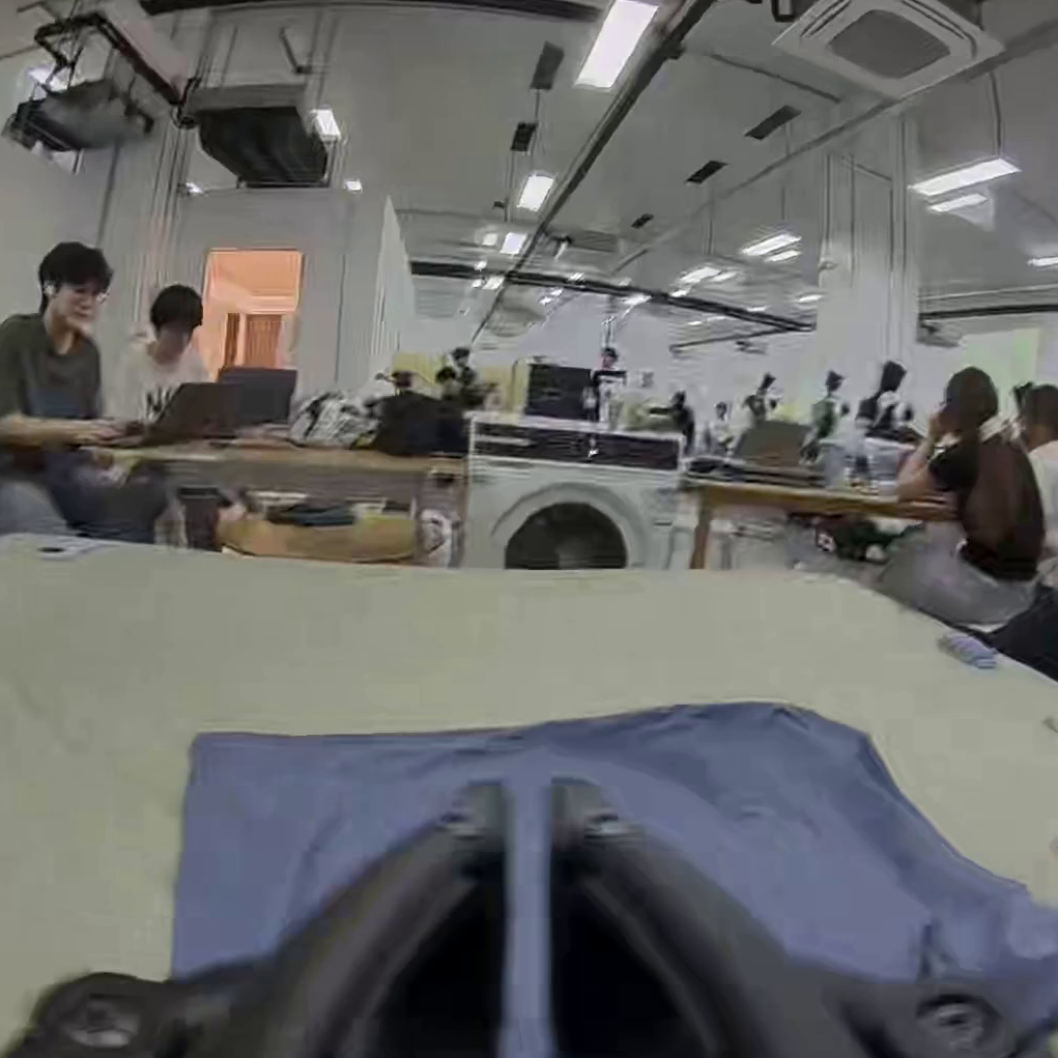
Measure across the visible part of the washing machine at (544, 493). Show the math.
Actual span ≈ 57.5 cm
Endpoints: (470, 489), (678, 501)
Span in the image = √((678 − 470)² + (501 − 489)²) = 208 px
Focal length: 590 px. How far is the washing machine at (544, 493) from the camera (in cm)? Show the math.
Depth = focal length × actual span / span in the image = 590 × 57.5 / 208 = 163.1 cm
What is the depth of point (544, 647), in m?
0.821
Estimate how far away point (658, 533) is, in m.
1.627
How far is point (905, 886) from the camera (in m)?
0.350
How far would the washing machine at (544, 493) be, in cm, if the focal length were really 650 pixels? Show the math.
Depth = focal length × actual span / span in the image = 650 × 57.5 / 208 = 179.7 cm
